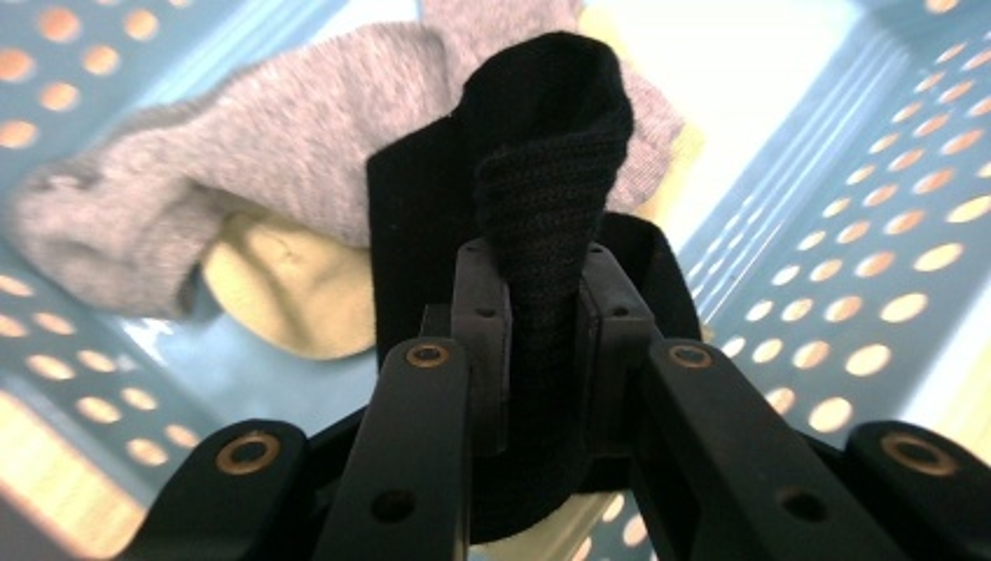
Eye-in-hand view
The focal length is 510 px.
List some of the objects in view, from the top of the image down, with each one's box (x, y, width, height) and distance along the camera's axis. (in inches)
1. gray sock: [7, 0, 673, 318], 5.2 in
2. blue plastic basket: [0, 0, 991, 559], 5.5 in
3. yellow sock: [577, 5, 127, 222], 7.1 in
4. yellow sock: [201, 210, 173, 150], 6.1 in

